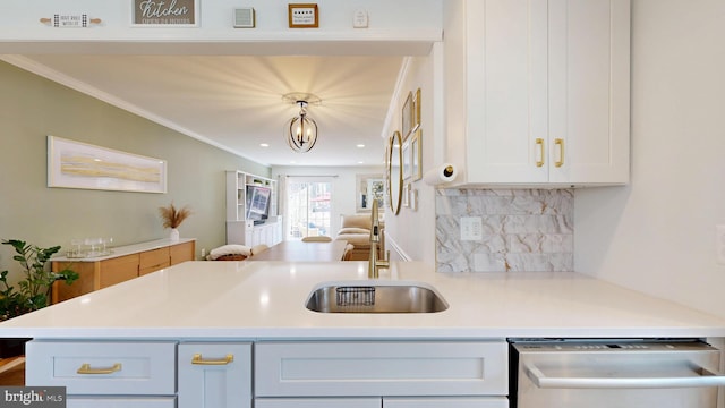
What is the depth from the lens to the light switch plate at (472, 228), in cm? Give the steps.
Opposite edges: (471, 216), (471, 241)
Actual size across the line of sight: about 12.3 cm
Size in pixels = 241 - 216 = 25 px
Focal length: about 320 px
Depth = focal length * actual size / size in pixels = 320 * 12.3 / 25 = 157.4 cm
